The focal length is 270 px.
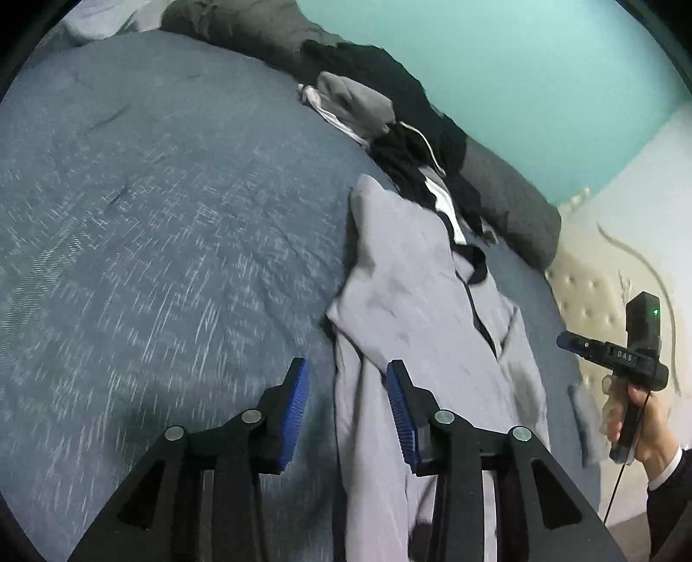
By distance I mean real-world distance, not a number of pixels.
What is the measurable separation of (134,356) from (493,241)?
875 mm

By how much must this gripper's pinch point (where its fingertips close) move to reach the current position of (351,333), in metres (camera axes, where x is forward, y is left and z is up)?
(0.074, -0.005, 0.003)

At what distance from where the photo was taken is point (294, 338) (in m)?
0.197

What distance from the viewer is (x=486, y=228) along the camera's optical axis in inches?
28.47

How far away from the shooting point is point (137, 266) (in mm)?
144

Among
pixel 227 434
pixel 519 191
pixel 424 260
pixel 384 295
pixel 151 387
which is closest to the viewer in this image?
pixel 227 434

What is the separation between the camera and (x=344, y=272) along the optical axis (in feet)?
0.886

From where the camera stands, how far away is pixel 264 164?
29.0cm

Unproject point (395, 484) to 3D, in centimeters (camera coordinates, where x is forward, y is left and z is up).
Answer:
(17.2, -4.0, -15.5)

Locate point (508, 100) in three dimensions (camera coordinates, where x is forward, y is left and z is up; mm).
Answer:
(722, -668, 786)

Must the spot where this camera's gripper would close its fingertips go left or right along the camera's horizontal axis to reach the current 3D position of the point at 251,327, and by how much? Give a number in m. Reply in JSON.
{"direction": "left", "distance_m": 0.066}

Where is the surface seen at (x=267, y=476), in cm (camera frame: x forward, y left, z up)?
(13.3, 4.9, -11.6)

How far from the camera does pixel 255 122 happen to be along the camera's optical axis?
33.5 cm

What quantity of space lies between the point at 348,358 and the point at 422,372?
0.076 meters

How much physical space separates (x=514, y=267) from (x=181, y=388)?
102.2 centimetres

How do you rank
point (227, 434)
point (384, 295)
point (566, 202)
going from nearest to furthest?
point (227, 434) → point (384, 295) → point (566, 202)

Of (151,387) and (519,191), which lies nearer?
(151,387)

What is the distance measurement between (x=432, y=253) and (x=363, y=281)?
0.190m

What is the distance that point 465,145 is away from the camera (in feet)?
2.483

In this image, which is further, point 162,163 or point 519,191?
point 519,191

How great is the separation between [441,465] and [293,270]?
19.6 centimetres

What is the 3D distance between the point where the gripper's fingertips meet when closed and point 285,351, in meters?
0.071

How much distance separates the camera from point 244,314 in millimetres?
180

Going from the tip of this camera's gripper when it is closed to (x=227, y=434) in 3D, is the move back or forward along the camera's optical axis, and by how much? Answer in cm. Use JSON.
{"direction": "back", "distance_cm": 6.4}

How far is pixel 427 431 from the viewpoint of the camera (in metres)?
0.072

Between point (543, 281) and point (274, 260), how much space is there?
4.248 ft

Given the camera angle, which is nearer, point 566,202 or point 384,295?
point 384,295
